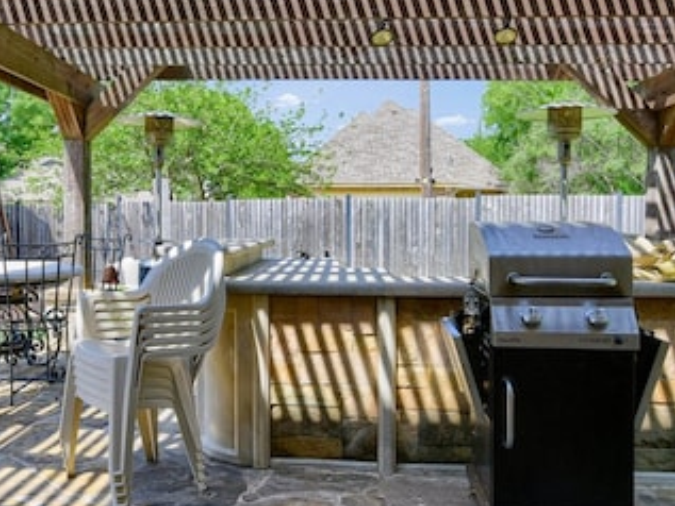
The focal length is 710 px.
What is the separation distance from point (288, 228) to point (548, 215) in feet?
13.4

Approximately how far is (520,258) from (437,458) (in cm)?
122

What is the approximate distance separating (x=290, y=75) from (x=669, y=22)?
2.96 meters

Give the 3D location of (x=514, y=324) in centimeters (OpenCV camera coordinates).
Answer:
(59, 24, 251)

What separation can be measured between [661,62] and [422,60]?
6.64ft

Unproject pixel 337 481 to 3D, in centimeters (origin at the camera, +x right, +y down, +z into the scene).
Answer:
(-1, 100, 319)

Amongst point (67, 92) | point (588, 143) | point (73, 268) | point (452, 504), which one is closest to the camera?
point (452, 504)

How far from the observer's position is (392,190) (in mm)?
19126

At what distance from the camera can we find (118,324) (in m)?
3.30

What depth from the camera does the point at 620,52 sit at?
20.4 feet

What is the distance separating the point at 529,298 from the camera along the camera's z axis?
8.39 feet

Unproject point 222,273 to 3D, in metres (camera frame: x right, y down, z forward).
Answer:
(-0.51, 0.09, 3.10)

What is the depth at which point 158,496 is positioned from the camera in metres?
2.95

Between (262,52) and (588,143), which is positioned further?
(588,143)

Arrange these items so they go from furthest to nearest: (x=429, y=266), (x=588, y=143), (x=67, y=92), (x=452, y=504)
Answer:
(x=588, y=143) > (x=429, y=266) > (x=67, y=92) > (x=452, y=504)

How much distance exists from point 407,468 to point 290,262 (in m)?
1.64

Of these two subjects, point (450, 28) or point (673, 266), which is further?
point (450, 28)

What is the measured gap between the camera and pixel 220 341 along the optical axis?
134 inches

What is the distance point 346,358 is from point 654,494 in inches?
55.1

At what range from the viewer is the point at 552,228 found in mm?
2689

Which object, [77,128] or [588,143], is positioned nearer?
[77,128]

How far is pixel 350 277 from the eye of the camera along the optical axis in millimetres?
3522

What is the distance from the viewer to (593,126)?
63.5 feet
